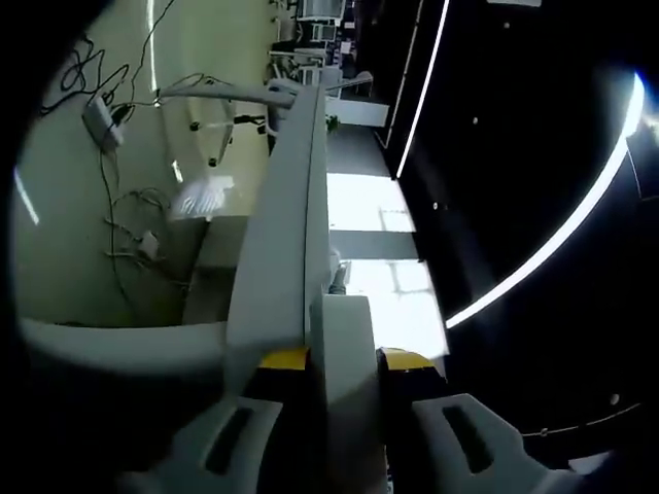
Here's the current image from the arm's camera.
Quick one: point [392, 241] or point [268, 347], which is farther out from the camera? Point [392, 241] is the more distant one.
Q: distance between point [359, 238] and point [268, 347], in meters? approx 3.75 m
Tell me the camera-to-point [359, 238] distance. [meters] Roughly 3.84 m from the viewpoint.
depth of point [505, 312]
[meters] The camera is 2.01 m from point [505, 312].
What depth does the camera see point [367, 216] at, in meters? Maybe 4.26 m.
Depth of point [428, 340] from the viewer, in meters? I'd say 2.95 m.
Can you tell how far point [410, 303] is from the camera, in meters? The camera is 3.27 m from point [410, 303].
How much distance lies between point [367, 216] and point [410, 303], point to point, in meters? My estimate is 1.90 m.
